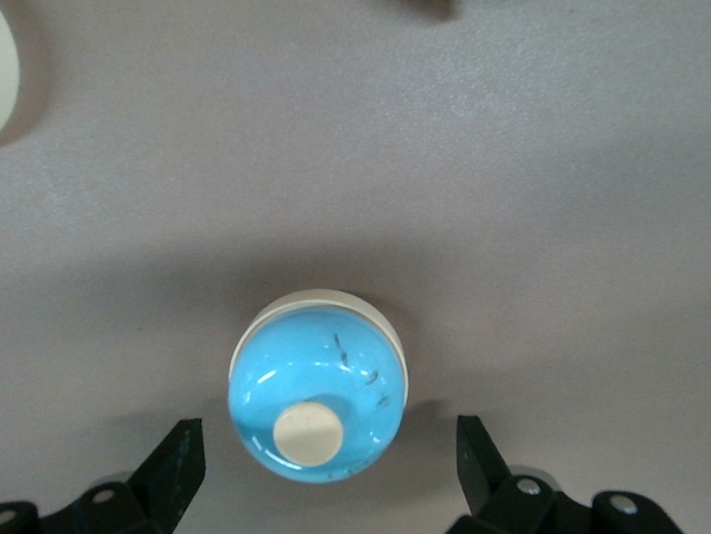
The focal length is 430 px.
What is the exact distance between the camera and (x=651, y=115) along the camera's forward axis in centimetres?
14.1

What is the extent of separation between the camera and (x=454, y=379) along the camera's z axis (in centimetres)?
16.0

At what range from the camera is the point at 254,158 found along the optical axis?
0.482 ft

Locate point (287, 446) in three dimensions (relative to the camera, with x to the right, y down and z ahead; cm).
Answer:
(-1.9, 4.8, 11.6)

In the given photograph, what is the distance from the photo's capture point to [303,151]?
0.479 feet

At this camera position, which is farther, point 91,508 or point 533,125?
point 533,125

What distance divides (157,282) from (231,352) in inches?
1.46

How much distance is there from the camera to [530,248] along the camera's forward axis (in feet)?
0.493

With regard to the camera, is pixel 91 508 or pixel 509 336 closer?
pixel 91 508

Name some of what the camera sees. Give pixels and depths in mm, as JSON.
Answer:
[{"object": "cream button", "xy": [308, 434], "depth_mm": 116}]

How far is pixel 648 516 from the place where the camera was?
9.1cm

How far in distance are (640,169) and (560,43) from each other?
0.164ft

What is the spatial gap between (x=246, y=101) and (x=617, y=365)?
0.162 meters

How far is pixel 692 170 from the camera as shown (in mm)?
144

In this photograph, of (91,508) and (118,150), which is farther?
(118,150)

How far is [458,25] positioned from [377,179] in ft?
0.182

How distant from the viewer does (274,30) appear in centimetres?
13.9

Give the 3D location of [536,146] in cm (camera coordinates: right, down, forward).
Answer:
(6.0, -4.1, 14.4)
